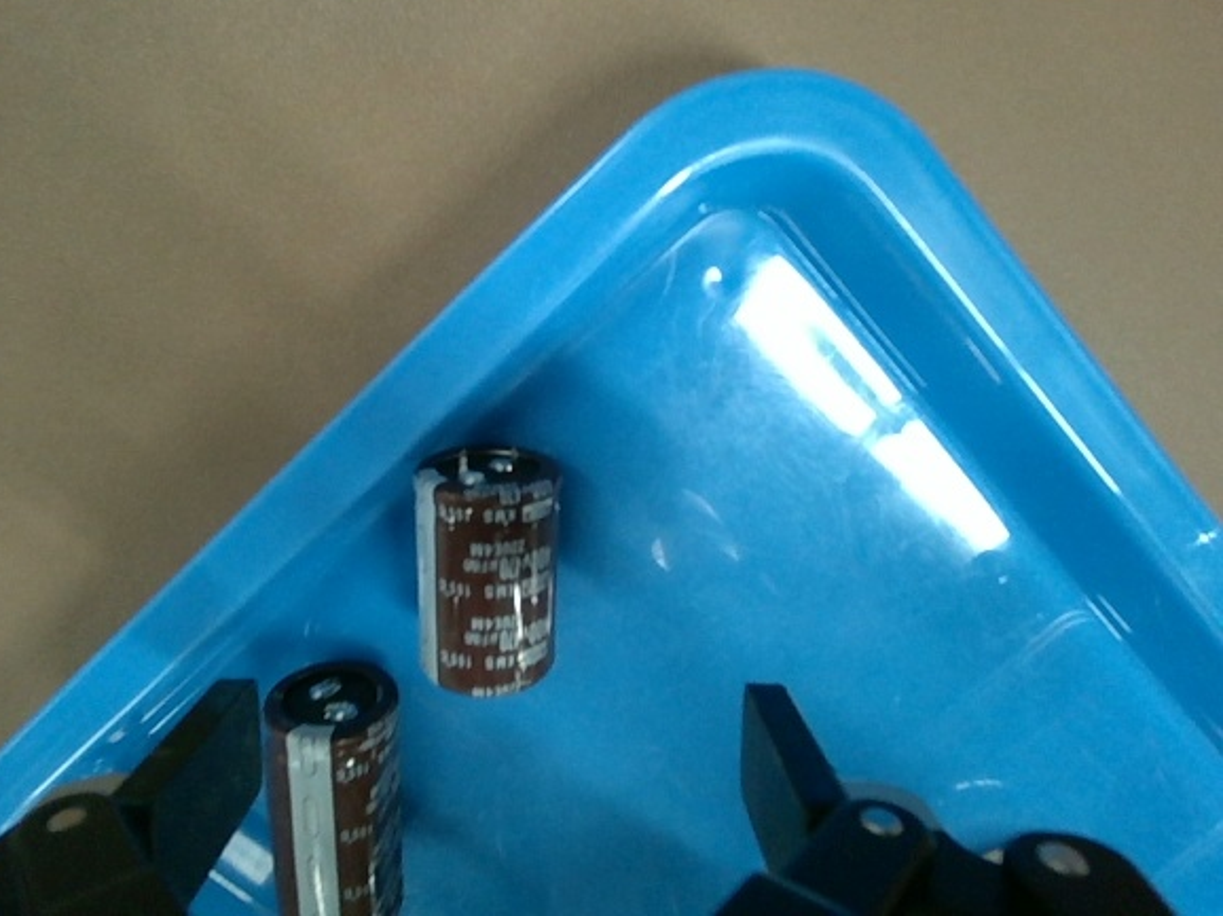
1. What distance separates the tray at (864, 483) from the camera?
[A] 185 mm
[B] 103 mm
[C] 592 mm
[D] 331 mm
A
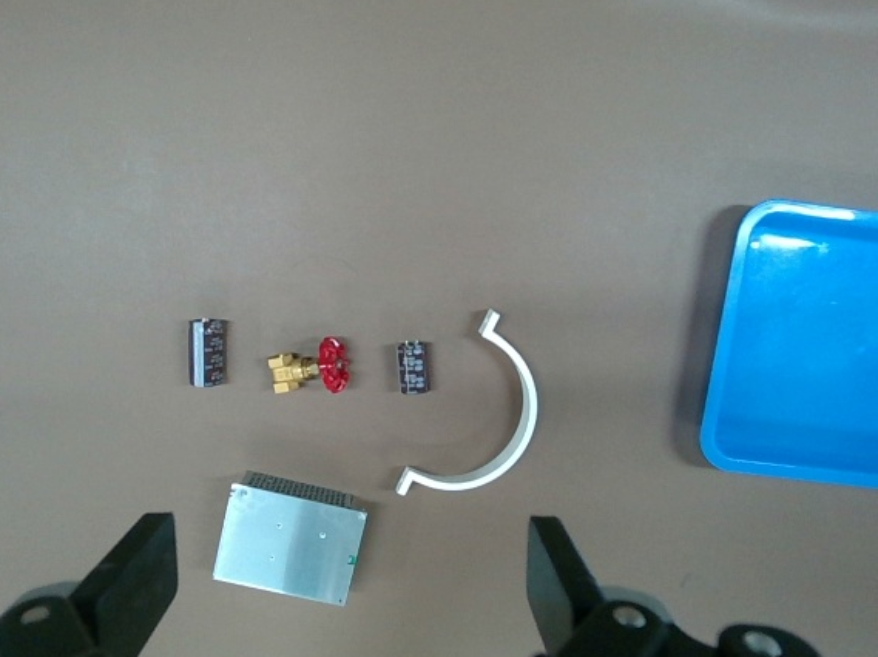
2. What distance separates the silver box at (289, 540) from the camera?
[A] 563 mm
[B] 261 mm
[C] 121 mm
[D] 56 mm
A
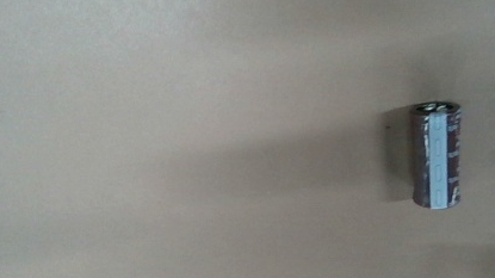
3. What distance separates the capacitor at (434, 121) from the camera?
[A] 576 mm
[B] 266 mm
B
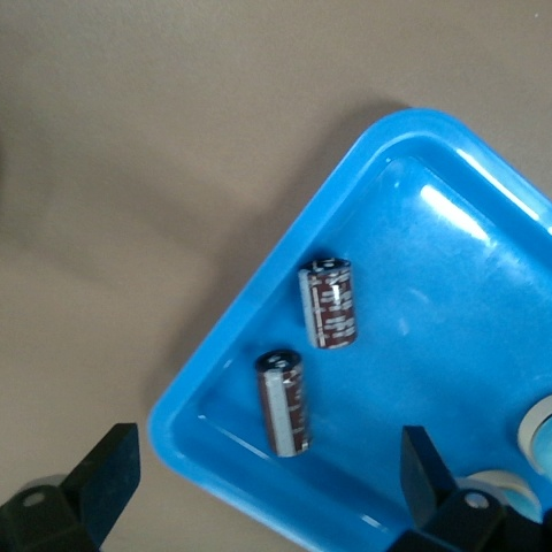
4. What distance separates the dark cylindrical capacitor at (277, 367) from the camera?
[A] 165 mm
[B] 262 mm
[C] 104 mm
B
